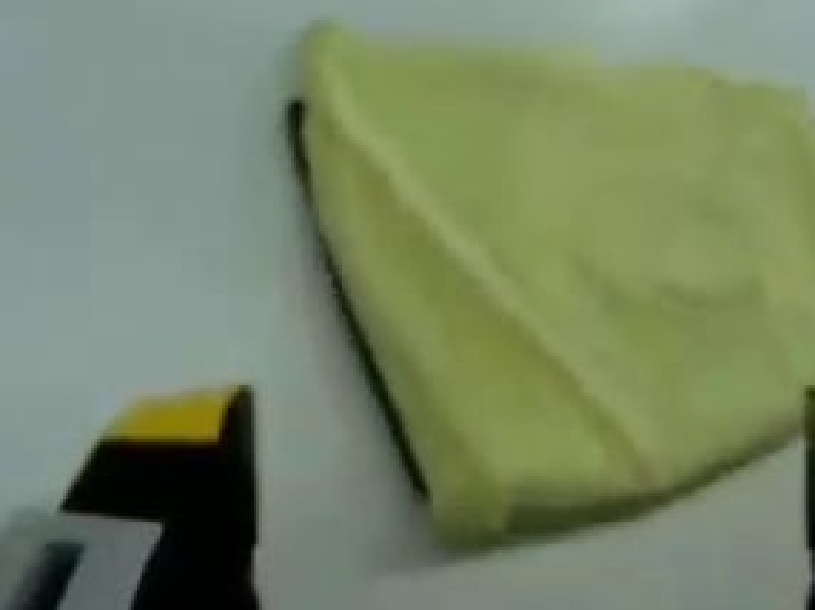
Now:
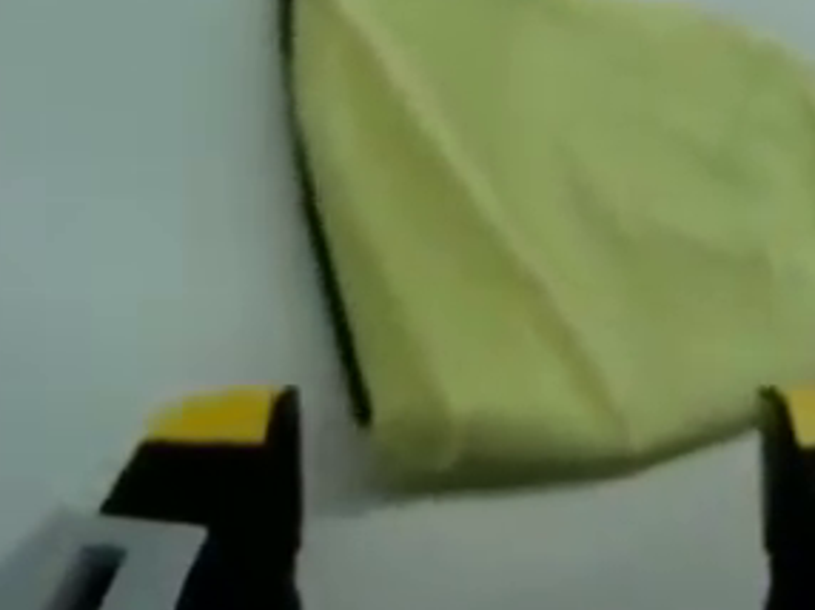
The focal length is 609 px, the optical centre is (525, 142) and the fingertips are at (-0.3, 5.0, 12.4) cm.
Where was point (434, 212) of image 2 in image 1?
[456, 307]
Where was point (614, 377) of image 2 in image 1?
[635, 429]
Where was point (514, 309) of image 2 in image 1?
[540, 382]
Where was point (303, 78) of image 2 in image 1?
[323, 203]
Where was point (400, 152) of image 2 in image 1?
[417, 257]
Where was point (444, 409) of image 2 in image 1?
[490, 479]
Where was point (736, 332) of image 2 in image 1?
[745, 367]
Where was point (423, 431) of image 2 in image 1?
[474, 501]
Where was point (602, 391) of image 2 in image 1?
[627, 443]
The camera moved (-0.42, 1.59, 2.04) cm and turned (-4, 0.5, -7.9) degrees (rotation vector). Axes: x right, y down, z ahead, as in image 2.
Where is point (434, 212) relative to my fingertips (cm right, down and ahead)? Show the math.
Same point in image 1: (456, 307)
Lens distortion: too large to triangulate
Depth by eye ~ 17.1 cm
Right of the camera = (x - centre x) * depth / focal length = (434 - 525) * 17.1 / 609 = -2.6 cm
Down from the camera = (y - centre y) * depth / focal length = (212 - 142) * 17.1 / 609 = 2.0 cm
From the fingertips = (right, down, depth) - fingertips = (-2.6, 2.0, 17.1) - (-0.3, 5.0, 12.4) = (-2.3, -3.0, 4.7) cm
Would closing now pinch that exact spot? no
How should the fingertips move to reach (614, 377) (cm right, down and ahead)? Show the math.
Same point in image 1: (635, 429)
Lens distortion: too large to triangulate
Depth by eye ~ 17.1 cm
Right of the camera ~ 2.6 cm
Down from the camera ~ 7.0 cm
From the fingertips = (right, down, depth) - fingertips = (2.6, 7.0, 17.1) - (-0.3, 5.0, 12.4) = (2.9, 2.0, 4.7) cm
Would closing now pinch that exact spot? no
